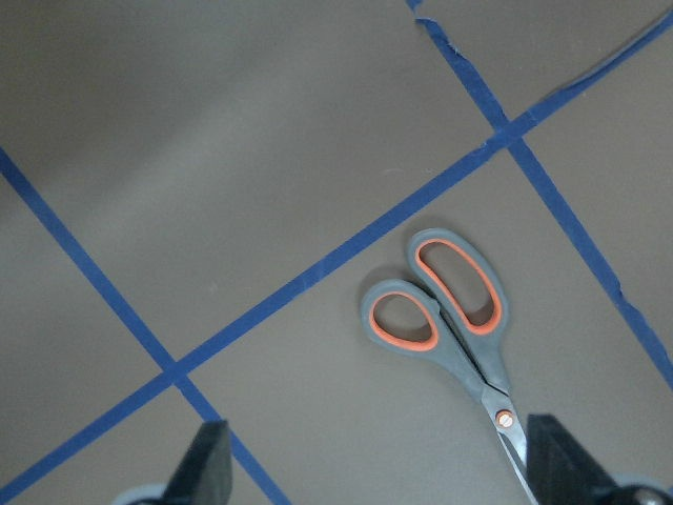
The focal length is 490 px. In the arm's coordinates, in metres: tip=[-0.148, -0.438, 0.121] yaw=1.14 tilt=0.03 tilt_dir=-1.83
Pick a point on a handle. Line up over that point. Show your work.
Handle: pixel (482, 339)
Going straight down, the gripper lands at: (366, 329)
Offset right in the image ≈ 0.065 m
Offset up in the image ≈ -0.005 m
Image right, in the arm's axes = (cos(yaw), sin(yaw)) = (cos(1.14), sin(1.14)) = (0.418, 0.909)
Image up, in the arm's axes = (-sin(yaw), cos(yaw)) = (-0.909, 0.418)
Move = offset right × image right + offset up × image up = 0.065 × (0.418, 0.909) + (-0.005) × (-0.909, 0.418) = (0.032, 0.057) m
Goal = tip + move = (-0.148, -0.438) + (0.032, 0.057) = (-0.116, -0.381) m
Distance to move = √(0.032² + 0.057²) = 0.065 m
Already lined up (within 0.02 m)? 0.065 ≥ 0.02, so no
